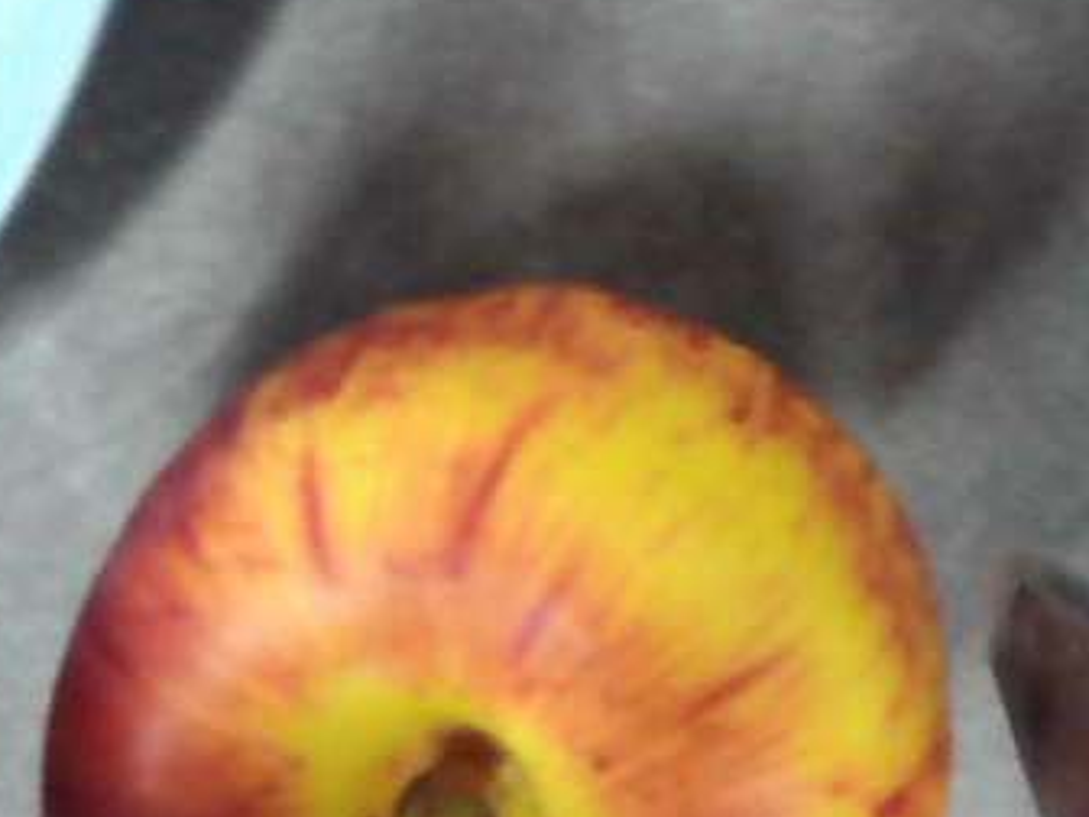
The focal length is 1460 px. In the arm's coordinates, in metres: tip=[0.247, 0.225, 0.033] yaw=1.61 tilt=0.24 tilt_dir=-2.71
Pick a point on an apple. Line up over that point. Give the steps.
Apple: at (503, 672)
Where the gripper would land: (494, 592)
Error right in the picture ≈ 0.004 m
Error up in the picture ≈ 0.008 m, ignoring height (the point only appears below the landing spot because of the viewpoint)
Picture right, in the arm's axes = (cos(yaw), sin(yaw)) = (cos(1.61), sin(1.61)) = (-0.039, 0.999)
Picture up, in the arm's axes = (-sin(yaw), cos(yaw)) = (-0.999, -0.039)
Move = error right × picture right + error up × picture up = 0.004 × (-0.039, 0.999) + 0.008 × (-0.999, -0.039) = (-0.008, 0.004) m
Goal = tip + move = (0.247, 0.225) + (-0.008, 0.004) = (0.239, 0.229) m
Distance to move = √((-0.008)² + 0.004²) = 0.009 m
Lined up to begin with (within 0.02 m)? 0.009 < 0.02, so yes
